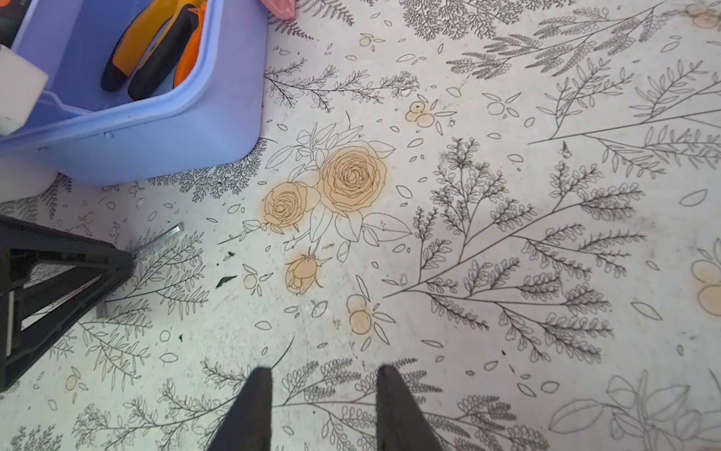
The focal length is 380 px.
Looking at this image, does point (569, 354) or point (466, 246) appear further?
point (466, 246)

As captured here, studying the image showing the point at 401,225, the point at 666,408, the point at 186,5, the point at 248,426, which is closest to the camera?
the point at 248,426

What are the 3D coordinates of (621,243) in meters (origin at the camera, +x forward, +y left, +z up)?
(0.176, -0.109, -0.006)

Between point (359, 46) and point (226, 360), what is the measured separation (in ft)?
0.631

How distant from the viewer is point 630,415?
0.159 meters

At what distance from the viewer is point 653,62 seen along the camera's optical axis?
0.197 meters

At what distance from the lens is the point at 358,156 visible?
21.7cm

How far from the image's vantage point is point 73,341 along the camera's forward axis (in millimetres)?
221

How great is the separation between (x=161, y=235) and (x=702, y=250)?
0.267m

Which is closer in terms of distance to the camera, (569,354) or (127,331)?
(569,354)

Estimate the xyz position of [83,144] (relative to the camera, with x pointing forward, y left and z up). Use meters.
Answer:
(0.194, 0.154, 0.042)

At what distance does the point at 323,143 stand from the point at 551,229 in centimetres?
12.5

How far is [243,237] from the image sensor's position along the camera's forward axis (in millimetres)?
217

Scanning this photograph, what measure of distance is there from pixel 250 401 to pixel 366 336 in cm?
10.8

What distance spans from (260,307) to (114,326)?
0.093 metres

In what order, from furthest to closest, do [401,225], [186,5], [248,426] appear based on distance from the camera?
[186,5]
[401,225]
[248,426]

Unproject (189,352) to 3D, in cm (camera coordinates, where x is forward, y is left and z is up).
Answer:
(20.3, 9.1, -6.2)

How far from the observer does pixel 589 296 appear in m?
0.173

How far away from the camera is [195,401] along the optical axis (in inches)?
7.67

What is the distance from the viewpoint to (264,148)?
233 mm

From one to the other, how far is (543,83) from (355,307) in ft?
0.485

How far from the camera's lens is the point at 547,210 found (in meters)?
0.186
